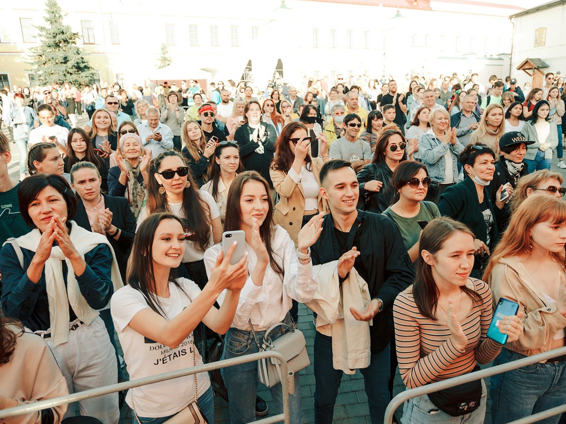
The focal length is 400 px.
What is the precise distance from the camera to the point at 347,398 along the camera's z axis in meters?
3.74

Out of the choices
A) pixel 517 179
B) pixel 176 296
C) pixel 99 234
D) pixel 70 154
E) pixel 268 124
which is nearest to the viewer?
pixel 176 296

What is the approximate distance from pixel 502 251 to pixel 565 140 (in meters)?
14.1

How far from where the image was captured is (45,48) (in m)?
34.2

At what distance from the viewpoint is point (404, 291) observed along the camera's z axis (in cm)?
247

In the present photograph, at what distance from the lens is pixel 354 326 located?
2715 mm

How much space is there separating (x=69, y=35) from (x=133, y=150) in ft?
118

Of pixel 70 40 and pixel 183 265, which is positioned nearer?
pixel 183 265

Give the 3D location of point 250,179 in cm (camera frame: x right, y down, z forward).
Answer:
(-24, -25, 305)

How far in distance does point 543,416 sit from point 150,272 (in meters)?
2.37

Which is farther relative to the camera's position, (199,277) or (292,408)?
(199,277)

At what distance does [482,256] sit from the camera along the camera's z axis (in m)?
3.94

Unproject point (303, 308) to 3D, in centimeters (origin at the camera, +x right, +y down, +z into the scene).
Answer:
(29, 132, 547)

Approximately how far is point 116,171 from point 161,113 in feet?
30.0

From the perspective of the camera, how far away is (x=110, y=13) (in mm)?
39564

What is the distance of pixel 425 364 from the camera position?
7.55ft

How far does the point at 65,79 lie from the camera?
34.5 meters

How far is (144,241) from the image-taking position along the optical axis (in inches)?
98.8

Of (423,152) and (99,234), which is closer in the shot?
(99,234)

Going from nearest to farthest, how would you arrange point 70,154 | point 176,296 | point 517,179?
point 176,296, point 517,179, point 70,154

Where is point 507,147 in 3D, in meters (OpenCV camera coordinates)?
(2.73, -0.78, 4.71)

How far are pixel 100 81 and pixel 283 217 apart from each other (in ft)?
134

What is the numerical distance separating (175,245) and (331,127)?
20.4 ft
